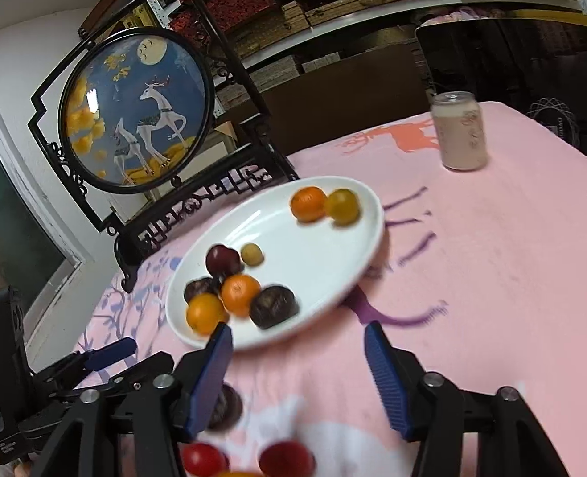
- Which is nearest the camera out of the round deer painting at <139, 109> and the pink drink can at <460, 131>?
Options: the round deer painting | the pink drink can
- the pink drink can
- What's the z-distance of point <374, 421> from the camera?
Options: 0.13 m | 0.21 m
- 0.13 m
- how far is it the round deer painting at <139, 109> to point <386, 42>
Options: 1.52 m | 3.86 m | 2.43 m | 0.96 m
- 0.96 m
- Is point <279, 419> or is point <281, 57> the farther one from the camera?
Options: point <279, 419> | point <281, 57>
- point <281, 57>
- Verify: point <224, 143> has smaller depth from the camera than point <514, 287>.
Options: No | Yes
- No
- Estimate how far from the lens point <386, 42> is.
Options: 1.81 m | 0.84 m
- 0.84 m
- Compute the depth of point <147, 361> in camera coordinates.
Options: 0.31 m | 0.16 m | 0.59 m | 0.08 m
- 0.16 m
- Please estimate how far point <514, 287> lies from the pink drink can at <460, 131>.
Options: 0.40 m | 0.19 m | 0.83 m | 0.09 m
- 0.19 m
